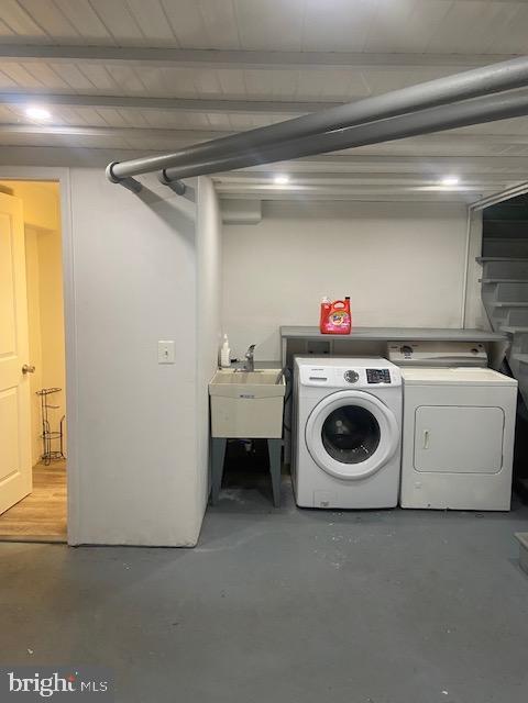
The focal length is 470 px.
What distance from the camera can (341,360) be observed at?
3.49m

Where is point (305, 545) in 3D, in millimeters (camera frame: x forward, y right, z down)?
(2791, 244, 1149)

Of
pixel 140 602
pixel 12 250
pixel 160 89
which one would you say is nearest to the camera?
pixel 160 89

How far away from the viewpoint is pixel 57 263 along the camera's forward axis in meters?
4.04

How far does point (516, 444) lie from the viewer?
3.81 meters

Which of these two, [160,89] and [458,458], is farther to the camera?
[458,458]

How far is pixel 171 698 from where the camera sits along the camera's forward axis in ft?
5.59

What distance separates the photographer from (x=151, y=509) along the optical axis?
270 centimetres

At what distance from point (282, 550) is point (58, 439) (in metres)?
2.47

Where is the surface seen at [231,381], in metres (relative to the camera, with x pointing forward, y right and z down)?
(3.43, -0.24, 0.22)

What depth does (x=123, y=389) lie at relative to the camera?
2.62 meters

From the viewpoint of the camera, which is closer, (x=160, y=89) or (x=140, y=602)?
(x=160, y=89)

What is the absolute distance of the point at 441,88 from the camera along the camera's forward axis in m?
1.19

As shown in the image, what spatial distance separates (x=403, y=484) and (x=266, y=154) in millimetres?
2456

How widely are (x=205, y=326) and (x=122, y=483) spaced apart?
1.03 meters

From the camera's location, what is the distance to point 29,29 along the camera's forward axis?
1407 millimetres

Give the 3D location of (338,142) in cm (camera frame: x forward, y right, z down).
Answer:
(152, 24, -68)

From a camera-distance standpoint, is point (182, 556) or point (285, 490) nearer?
point (182, 556)

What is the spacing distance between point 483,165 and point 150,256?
1.98m

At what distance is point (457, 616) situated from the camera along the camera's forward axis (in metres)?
2.16

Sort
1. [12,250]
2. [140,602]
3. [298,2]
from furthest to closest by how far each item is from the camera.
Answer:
[12,250], [140,602], [298,2]

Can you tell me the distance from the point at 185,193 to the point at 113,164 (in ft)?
1.37

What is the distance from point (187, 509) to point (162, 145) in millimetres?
2003
